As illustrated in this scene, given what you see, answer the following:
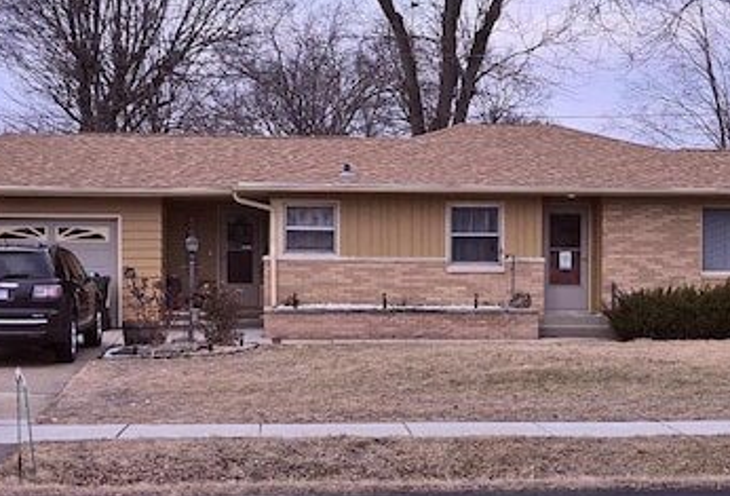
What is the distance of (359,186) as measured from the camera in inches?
841

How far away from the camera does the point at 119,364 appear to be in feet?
54.1

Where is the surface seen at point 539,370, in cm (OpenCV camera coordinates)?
(236, 166, 1532)

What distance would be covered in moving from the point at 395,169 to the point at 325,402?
10038 millimetres

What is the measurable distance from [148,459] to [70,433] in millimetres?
1637

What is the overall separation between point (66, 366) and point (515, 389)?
6.89m

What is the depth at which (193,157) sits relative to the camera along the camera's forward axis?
24701mm

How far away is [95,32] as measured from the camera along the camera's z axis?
36.4 m

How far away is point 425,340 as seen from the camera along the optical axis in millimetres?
20206

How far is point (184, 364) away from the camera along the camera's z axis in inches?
647

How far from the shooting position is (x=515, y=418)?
40.5ft

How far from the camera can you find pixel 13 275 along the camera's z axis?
650 inches

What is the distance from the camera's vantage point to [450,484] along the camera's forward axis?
9.44m

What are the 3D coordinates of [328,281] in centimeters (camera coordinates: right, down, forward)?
(-70, 64, 2148)

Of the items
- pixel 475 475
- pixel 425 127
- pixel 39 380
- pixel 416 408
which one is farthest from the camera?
pixel 425 127

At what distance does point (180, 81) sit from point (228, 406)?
84.2 ft

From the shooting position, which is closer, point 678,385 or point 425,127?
point 678,385

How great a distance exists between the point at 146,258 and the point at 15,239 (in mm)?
2624

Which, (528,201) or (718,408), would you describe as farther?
(528,201)

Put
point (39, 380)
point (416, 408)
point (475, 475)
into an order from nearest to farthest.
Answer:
point (475, 475) → point (416, 408) → point (39, 380)

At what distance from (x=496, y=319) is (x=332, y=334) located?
303cm

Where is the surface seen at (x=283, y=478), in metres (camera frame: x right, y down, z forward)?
(-0.69, 1.97, 9.67)

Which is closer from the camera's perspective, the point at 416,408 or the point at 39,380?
the point at 416,408
